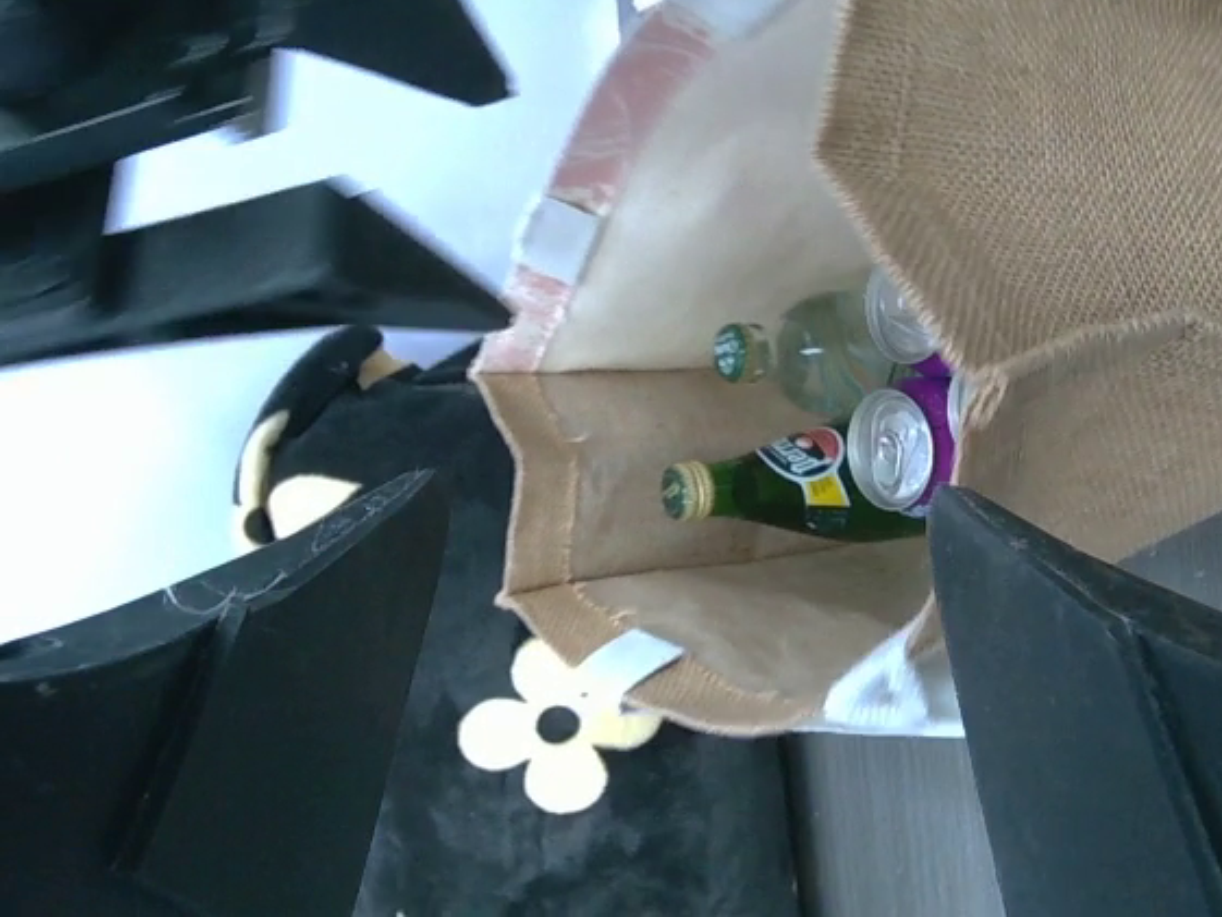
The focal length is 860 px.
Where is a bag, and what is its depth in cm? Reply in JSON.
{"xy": [1105, 153], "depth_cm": 22.6}
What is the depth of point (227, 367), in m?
0.667
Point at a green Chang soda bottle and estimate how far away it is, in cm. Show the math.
Position in the image: (796, 486)
Edges: (793, 436), (793, 530)
Apparent size = 530 - 436 = 94 px
Physical size: about 4.6 cm
Depth = focal length * physical size / apparent size = 860 * 4.6 / 94 = 42.1 cm
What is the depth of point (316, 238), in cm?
16.2
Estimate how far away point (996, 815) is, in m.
0.116
